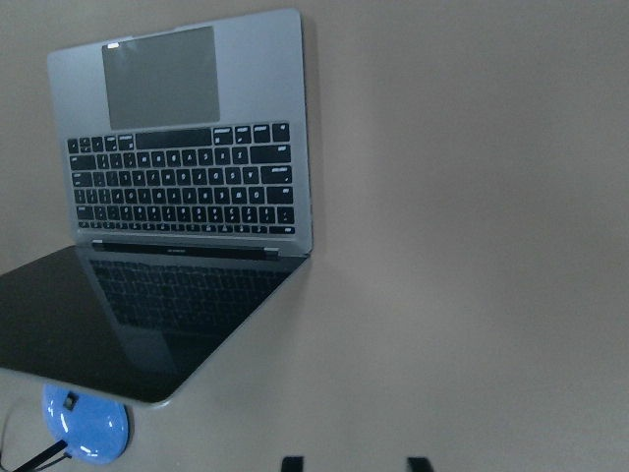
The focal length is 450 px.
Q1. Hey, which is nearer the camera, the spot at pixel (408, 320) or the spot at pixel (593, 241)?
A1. spot at pixel (593, 241)

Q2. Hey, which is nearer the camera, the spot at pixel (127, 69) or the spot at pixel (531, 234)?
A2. spot at pixel (531, 234)

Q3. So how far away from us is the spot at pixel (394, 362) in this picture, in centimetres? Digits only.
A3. 40.5

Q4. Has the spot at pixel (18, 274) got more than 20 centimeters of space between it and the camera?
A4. yes

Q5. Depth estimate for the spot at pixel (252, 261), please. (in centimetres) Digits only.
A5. 41.3

